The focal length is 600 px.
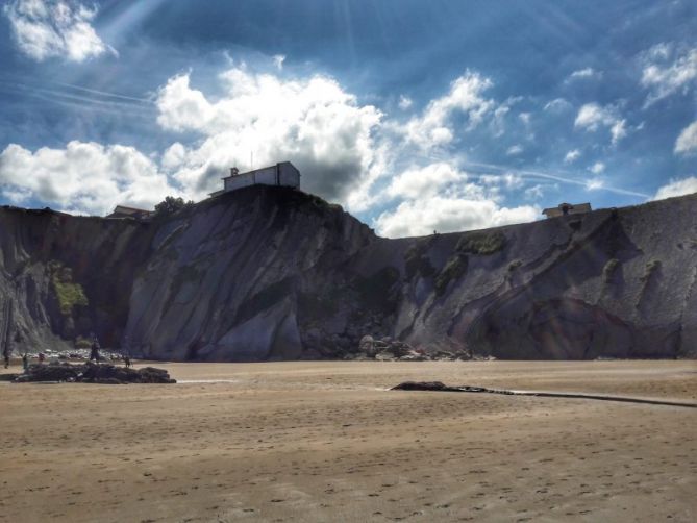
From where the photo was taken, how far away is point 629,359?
39.5 metres

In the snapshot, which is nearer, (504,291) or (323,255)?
(504,291)

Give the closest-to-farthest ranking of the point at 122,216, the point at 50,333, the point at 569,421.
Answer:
1. the point at 569,421
2. the point at 50,333
3. the point at 122,216

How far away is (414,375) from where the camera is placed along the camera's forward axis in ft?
94.6

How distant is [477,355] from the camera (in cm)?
4556

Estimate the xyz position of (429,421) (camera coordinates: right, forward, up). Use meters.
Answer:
(1.76, 13.05, -3.45)

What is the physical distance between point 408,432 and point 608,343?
35.2 m

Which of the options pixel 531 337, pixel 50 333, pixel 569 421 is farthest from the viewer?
pixel 50 333

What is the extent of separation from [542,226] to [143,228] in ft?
138

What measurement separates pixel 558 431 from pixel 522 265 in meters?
39.7

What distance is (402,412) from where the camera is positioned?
579 inches

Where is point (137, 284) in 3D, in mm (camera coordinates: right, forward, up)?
(-21209, 60562, -2351)

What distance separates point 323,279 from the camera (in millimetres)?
58688

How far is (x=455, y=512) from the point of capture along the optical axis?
20.2ft

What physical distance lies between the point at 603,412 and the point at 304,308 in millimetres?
41798

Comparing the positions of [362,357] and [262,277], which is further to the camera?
[262,277]

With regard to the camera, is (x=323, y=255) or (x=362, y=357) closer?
(x=362, y=357)

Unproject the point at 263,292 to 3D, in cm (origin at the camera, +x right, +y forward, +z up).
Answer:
(-770, 5441, -277)

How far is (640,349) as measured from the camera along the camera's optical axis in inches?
1594

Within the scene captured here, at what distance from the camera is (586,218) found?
49375mm

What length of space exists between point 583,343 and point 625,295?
14.7 feet

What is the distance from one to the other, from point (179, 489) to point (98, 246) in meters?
62.7

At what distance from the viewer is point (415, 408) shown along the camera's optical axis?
50.1 feet
